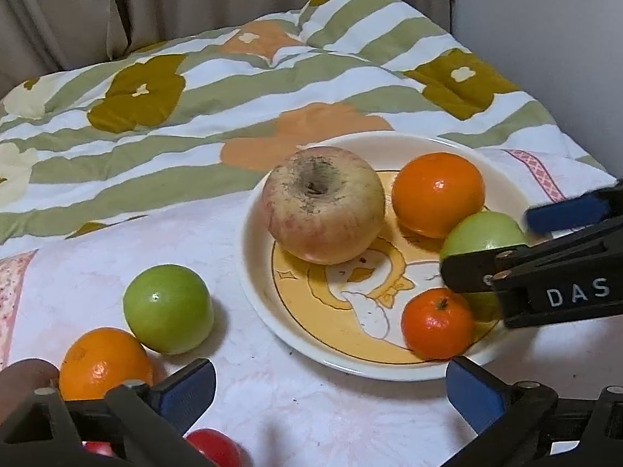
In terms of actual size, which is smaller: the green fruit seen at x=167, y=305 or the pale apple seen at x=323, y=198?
The green fruit.
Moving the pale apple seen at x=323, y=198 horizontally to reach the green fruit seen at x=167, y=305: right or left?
Left.
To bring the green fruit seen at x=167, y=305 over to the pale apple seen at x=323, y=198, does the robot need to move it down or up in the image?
Up.
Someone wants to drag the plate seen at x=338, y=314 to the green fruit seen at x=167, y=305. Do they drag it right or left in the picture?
Left.
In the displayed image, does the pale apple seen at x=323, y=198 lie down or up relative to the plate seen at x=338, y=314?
Up.
